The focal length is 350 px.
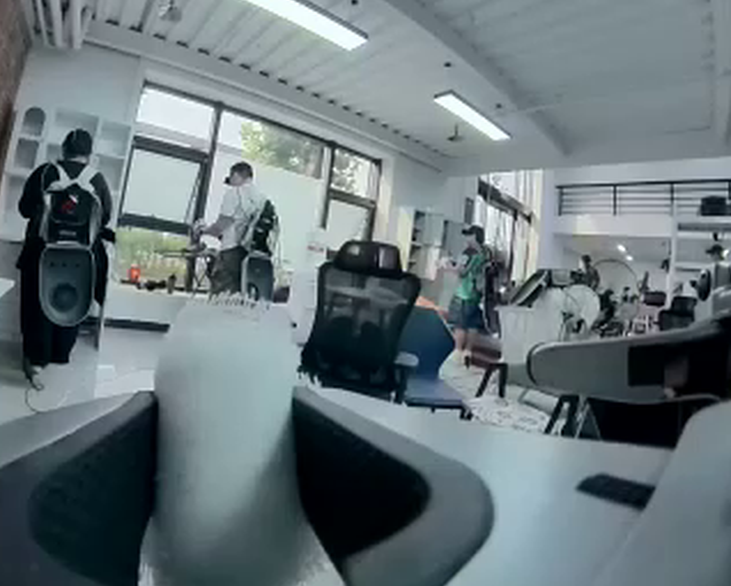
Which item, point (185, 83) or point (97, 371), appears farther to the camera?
point (185, 83)

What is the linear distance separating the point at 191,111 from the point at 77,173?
6.855 feet

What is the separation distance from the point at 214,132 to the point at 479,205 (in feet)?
12.41

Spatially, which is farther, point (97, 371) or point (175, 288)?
point (175, 288)

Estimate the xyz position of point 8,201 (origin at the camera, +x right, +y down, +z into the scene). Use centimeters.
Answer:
(-266.9, -61.7, 162.7)

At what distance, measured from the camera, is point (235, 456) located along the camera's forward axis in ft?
0.30

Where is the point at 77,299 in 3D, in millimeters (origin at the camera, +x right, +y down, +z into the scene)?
(-1507, 105, 1437)

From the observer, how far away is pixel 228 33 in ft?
7.76

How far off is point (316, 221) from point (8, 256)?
3.43 metres

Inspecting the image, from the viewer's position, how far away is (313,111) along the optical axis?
3.65 meters

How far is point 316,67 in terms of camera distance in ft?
9.95

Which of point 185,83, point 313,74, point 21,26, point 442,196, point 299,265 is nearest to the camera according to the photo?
point 21,26

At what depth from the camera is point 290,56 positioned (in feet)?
9.23

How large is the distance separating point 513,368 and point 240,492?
215.2cm

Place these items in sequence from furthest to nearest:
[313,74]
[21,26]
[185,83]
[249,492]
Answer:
[313,74] > [185,83] > [21,26] > [249,492]

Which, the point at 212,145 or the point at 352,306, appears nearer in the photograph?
the point at 352,306

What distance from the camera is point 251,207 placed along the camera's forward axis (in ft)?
7.40

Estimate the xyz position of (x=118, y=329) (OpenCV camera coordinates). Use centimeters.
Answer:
(-216.2, 43.1, 261.5)

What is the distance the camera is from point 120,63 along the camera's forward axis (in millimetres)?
2134

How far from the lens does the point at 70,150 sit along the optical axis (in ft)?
4.55

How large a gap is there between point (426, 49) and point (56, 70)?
3.30 m

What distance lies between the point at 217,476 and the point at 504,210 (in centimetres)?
572.1

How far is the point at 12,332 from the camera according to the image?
1612 mm
